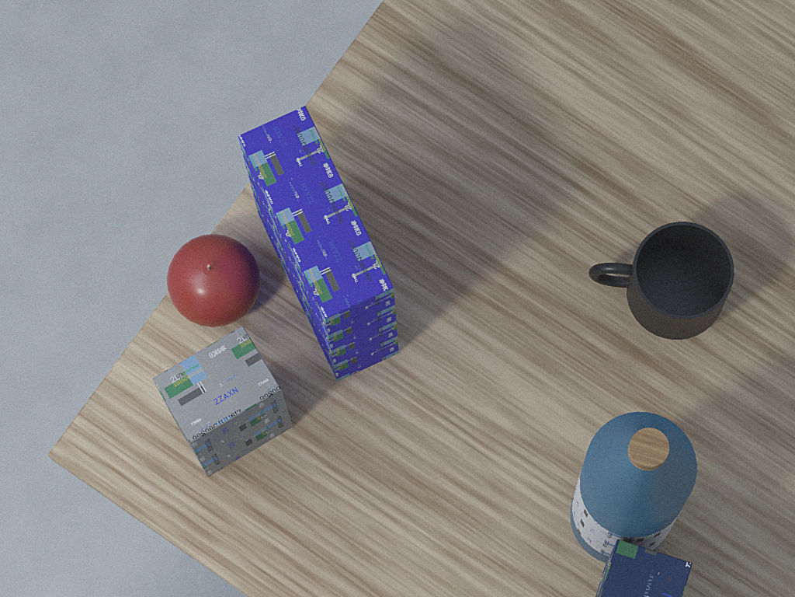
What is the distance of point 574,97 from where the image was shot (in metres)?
2.198

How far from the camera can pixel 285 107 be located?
299.3 cm

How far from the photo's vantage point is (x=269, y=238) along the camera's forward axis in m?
2.170

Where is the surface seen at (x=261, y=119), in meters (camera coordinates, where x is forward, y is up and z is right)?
(2.990, 0.224, -0.171)

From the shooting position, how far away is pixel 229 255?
82.35 inches

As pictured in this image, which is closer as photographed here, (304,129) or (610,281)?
(304,129)

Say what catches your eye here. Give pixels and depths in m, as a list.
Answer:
- box [224, 400]: 1.973 m

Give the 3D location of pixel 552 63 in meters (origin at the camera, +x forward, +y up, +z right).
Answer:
(2.207, 0.217, 0.143)

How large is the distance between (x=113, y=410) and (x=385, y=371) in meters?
0.245

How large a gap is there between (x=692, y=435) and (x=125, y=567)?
960 mm

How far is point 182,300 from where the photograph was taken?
2094 millimetres

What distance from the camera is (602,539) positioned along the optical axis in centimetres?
199.2

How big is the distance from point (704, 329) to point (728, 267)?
70mm

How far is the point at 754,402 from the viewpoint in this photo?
6.965 ft

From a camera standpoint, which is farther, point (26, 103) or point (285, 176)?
point (26, 103)

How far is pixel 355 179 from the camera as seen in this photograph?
218.2 centimetres

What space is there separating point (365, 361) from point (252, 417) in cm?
14.7

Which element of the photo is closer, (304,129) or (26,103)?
(304,129)
